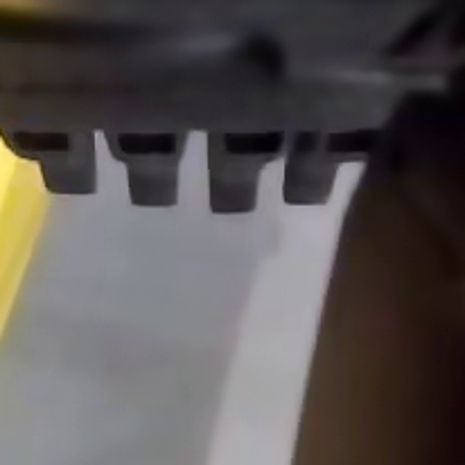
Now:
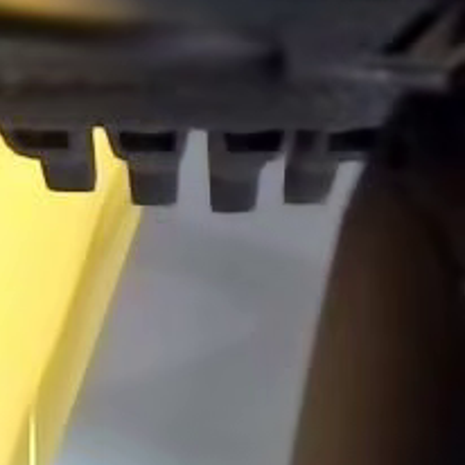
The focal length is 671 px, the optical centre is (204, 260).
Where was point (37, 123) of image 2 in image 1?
on the gripper
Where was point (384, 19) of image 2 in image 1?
on the gripper
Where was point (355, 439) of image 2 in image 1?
on the gripper
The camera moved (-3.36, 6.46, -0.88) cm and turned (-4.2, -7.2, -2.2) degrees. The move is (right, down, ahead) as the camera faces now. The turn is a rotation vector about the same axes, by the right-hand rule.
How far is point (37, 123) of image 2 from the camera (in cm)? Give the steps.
In image 1: it moves with the camera, so can't triangulate
Depth ≈ 8.4 cm
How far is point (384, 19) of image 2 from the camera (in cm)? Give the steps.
In image 1: it moves with the camera, so can't triangulate
Depth ≈ 5.5 cm
